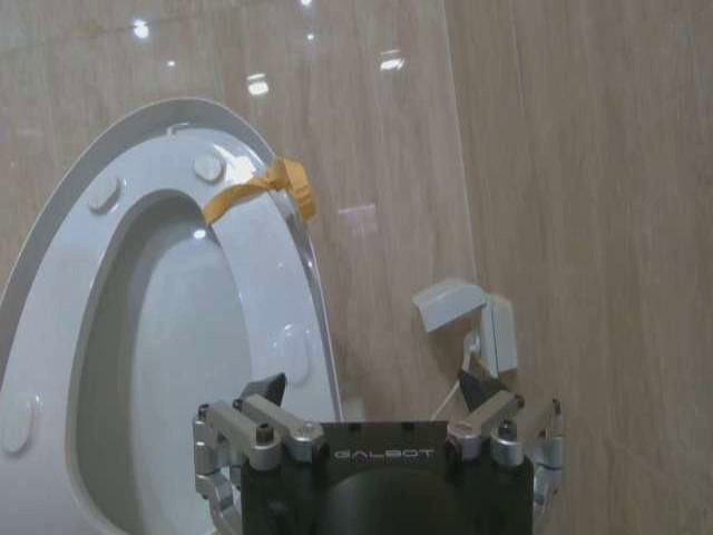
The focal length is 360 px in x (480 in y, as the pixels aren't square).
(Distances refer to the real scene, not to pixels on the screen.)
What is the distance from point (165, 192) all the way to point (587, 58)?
19.89 inches

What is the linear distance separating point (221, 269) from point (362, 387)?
353 millimetres

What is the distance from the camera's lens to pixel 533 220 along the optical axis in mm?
561

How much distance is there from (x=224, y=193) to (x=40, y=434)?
0.878 ft

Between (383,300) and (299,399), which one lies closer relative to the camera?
(299,399)

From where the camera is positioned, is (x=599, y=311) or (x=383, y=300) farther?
(x=383, y=300)

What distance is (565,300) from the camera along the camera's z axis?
50.4 centimetres

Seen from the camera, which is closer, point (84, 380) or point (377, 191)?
point (84, 380)

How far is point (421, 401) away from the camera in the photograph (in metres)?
0.709

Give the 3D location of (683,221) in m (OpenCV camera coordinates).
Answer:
(0.278, -0.033, 0.308)

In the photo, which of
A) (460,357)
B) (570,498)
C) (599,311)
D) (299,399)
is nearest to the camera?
(299,399)

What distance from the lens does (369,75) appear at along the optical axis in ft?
2.395

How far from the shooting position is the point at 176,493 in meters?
0.439

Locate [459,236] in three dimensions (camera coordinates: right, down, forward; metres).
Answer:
(0.197, -0.054, 0.721)

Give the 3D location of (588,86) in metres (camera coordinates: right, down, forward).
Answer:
(0.254, -0.156, 0.400)

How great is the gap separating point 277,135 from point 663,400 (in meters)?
0.667

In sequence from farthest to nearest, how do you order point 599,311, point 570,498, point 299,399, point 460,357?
point 460,357
point 570,498
point 599,311
point 299,399

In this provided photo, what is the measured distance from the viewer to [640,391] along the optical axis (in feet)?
1.264

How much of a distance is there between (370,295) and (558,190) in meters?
0.360

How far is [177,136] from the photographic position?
45.6 centimetres

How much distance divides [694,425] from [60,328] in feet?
2.129

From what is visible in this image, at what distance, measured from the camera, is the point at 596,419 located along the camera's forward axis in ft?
1.534

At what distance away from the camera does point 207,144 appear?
454 millimetres
